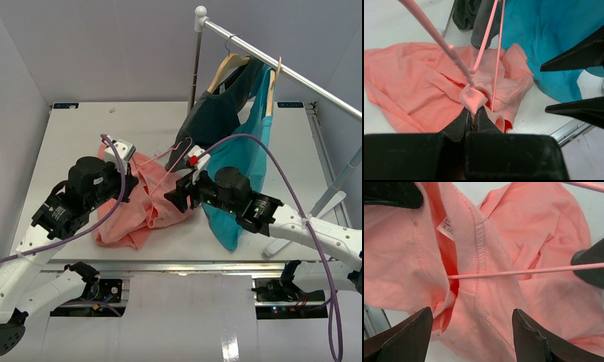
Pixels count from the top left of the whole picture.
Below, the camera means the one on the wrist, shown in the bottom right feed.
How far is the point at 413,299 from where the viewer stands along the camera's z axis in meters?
0.229

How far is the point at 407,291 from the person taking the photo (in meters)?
0.224

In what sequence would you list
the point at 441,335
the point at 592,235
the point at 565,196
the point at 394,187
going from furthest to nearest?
1. the point at 565,196
2. the point at 592,235
3. the point at 441,335
4. the point at 394,187

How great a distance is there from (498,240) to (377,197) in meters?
0.103

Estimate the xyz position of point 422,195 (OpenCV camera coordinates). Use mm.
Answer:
(-43, -54, 164)

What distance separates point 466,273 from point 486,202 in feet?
1.067

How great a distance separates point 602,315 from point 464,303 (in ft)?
0.637

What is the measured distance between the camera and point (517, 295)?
0.232 m

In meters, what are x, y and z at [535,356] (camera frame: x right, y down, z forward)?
(0.021, 0.035, 0.092)

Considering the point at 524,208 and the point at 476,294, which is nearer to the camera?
the point at 476,294

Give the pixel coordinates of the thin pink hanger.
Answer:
[539,269]

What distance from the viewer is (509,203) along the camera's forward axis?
49.2 cm

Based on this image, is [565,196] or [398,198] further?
[565,196]

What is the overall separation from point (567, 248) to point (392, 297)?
12.25 inches

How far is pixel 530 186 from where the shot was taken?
510 mm

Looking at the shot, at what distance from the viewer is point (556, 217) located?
0.449 metres

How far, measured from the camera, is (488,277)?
0.217 metres

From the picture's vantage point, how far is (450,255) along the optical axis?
0.715 feet
